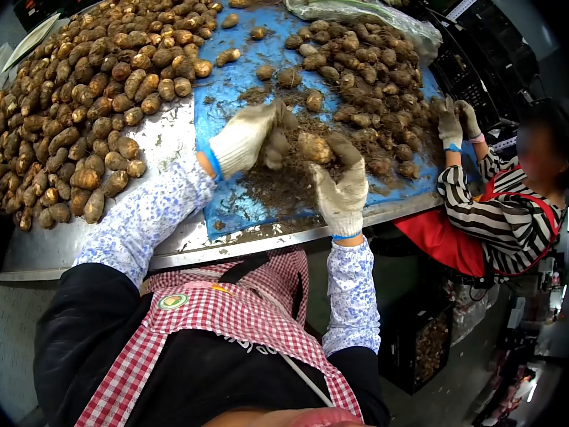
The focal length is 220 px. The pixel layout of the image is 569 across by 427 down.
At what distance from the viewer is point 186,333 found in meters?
0.161

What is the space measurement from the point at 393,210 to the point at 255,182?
31.1cm

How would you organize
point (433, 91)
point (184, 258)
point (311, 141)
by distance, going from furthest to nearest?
point (433, 91) → point (184, 258) → point (311, 141)

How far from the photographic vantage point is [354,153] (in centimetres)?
25.4

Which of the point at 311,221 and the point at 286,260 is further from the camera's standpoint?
the point at 286,260

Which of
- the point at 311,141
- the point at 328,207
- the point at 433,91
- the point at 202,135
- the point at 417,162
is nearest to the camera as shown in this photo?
the point at 311,141

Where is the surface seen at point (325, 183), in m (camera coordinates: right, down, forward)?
(0.054, -0.040, 0.284)

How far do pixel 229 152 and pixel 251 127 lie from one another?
4.6 centimetres

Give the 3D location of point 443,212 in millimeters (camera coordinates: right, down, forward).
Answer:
(532, -1, 588)

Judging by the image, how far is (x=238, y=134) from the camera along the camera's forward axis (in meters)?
0.270

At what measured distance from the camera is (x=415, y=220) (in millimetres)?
626

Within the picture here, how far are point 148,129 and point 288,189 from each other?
1.036ft

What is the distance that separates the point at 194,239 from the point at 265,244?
0.408ft

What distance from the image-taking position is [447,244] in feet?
1.912

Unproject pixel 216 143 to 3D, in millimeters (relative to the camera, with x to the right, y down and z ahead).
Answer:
(-88, -92, 266)

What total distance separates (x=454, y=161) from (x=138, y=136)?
0.789m

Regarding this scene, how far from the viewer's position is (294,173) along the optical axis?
39.9cm

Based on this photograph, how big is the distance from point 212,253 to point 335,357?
265 millimetres

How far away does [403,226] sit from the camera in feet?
2.136

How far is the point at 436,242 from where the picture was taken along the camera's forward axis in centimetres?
59.9

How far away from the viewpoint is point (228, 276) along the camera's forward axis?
39.8cm

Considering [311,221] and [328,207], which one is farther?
[311,221]

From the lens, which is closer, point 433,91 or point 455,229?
point 455,229
